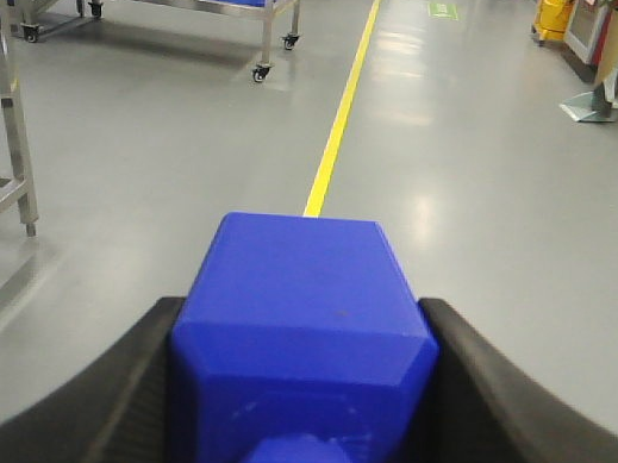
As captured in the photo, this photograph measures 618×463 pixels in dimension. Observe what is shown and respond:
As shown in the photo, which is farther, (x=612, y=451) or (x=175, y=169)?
(x=175, y=169)

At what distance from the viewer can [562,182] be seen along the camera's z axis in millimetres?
2442

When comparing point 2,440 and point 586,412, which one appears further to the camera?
point 586,412

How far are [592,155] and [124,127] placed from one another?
83.42 inches

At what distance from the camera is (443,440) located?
9.0cm

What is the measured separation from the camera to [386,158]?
2462mm

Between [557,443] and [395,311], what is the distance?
0.028 metres

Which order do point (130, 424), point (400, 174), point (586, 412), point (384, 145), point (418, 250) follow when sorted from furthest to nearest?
point (384, 145) → point (400, 174) → point (418, 250) → point (586, 412) → point (130, 424)

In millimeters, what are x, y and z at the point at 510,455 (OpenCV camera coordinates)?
(25, 27, 75)

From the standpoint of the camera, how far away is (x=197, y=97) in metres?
2.798

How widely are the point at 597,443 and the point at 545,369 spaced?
5.422ft

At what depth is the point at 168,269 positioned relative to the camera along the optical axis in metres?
1.680

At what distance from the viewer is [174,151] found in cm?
230.2

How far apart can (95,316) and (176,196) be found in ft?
2.035

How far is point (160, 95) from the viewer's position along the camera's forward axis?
2.767 meters

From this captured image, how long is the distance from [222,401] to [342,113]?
2.853m

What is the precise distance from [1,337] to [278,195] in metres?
0.973

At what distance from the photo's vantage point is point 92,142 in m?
2.379

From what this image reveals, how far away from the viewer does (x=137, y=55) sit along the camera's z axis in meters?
3.376

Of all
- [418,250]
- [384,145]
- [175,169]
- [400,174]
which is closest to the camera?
[418,250]

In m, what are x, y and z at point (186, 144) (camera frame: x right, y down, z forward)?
(-0.494, -0.352, 2.361)

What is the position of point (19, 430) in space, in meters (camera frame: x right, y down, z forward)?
(-0.034, 0.023, 0.072)

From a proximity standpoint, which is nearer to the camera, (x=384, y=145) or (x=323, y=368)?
(x=323, y=368)
